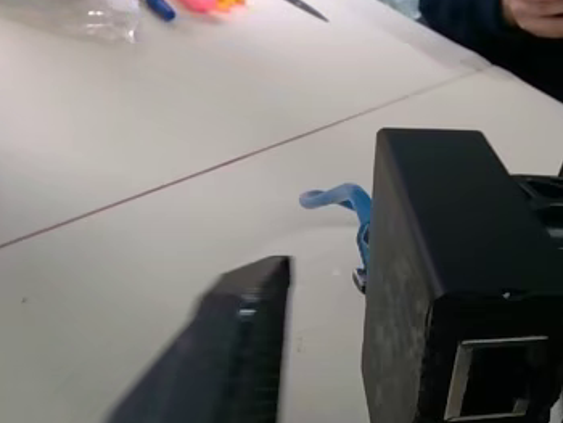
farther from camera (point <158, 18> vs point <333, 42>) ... point <333, 42>
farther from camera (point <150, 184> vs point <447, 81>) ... point <447, 81>
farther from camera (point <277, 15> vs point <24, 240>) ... point <277, 15>
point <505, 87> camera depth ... 64.6 cm
